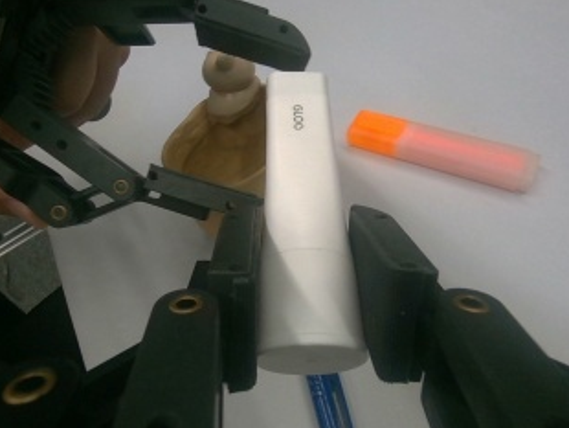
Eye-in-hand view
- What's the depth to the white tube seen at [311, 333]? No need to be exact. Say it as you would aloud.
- Seven centimetres.
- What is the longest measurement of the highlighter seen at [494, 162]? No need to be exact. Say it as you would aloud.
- Eleven centimetres.
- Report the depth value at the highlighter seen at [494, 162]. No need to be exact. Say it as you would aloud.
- Twenty-three centimetres.
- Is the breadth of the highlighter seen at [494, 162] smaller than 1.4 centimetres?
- Nope.
